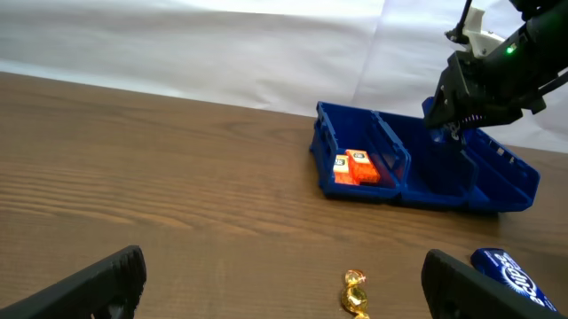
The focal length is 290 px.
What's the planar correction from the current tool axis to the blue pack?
The gripper is lined up with the blue pack once it moves 233 millimetres to the right and 167 millimetres down.

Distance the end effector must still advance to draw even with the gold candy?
The remaining forward travel before the fingers are even with the gold candy is 116 millimetres.

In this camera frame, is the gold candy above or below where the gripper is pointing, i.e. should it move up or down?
In my own camera frame, to point at the gold candy I have to go down.

